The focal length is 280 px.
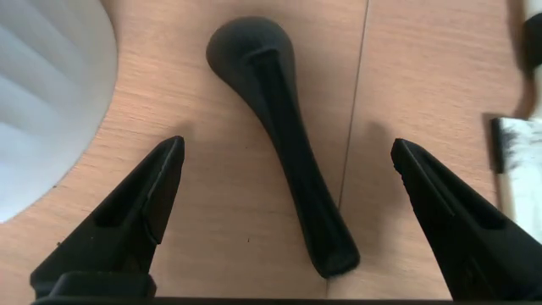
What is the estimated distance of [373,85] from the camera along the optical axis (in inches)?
5.97

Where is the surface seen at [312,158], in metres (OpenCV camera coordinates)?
(0.022, 0.003, 0.140)

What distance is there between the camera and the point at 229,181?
14.6 cm

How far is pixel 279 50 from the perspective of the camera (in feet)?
0.466

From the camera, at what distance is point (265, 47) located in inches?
5.49

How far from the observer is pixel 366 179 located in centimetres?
14.6

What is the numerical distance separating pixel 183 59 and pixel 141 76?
0.026 m

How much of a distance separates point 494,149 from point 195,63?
16.9 centimetres

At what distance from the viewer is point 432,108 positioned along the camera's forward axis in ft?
0.493

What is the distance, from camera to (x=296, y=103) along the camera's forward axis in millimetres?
143

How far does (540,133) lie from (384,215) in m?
0.088

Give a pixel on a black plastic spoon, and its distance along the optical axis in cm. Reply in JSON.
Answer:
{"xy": [295, 191], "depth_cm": 13.7}

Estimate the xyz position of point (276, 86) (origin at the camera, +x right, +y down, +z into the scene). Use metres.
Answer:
(0.003, -0.033, 0.139)

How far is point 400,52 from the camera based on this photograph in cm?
15.4
